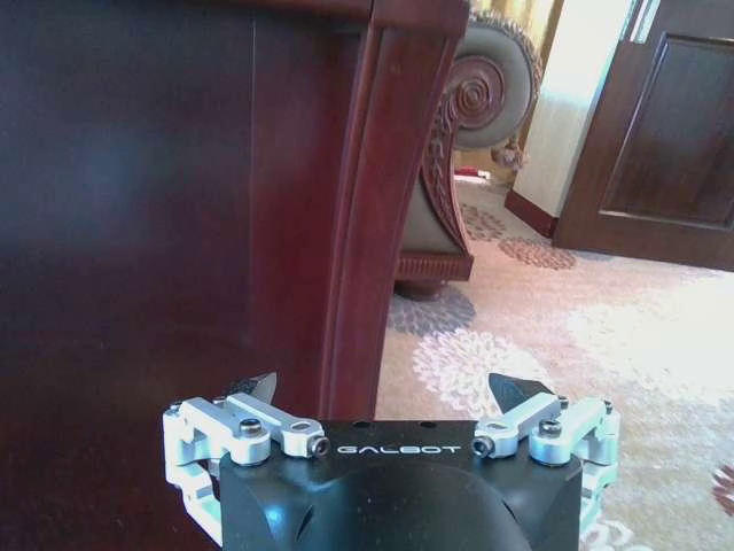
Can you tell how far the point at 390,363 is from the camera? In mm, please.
About 1068 mm
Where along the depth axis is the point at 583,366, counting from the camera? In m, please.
About 1.149 m
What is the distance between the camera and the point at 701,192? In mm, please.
About 1728 mm
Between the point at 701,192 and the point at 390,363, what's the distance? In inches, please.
About 59.6 in
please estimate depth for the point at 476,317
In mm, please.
About 1292 mm
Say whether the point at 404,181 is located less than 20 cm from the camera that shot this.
No
